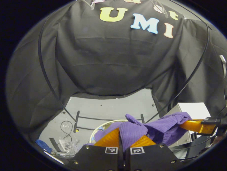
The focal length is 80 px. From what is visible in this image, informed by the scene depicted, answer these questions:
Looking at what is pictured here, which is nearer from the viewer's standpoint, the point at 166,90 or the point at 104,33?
the point at 104,33

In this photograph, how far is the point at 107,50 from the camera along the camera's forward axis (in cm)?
81.6

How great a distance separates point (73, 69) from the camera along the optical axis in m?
0.94

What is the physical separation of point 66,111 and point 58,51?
30.22 inches

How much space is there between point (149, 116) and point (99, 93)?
35.05 inches

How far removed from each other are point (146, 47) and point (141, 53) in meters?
0.11

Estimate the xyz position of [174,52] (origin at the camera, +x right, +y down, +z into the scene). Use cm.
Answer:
(80.2, -51.9, 75.1)

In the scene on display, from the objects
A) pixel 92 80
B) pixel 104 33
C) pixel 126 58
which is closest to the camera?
pixel 104 33

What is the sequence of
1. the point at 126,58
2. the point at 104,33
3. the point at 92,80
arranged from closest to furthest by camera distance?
the point at 104,33, the point at 126,58, the point at 92,80

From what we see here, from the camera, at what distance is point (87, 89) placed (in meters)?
1.20

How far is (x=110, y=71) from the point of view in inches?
39.31

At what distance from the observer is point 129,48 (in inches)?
31.44

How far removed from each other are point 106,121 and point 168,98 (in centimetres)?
101.4

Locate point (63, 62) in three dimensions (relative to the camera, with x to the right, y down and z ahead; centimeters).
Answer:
(-64.1, -32.9, 83.4)

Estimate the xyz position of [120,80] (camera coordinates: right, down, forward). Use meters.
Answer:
(0.103, -0.085, 1.097)

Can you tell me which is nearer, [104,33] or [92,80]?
[104,33]

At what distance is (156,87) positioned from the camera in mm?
1237

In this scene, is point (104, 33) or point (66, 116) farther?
point (66, 116)

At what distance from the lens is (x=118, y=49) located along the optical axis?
0.81m

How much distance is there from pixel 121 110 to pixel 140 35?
1125 mm

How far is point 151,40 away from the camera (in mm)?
700

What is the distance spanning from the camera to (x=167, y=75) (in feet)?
3.39

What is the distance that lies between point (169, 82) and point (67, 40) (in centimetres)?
157.5
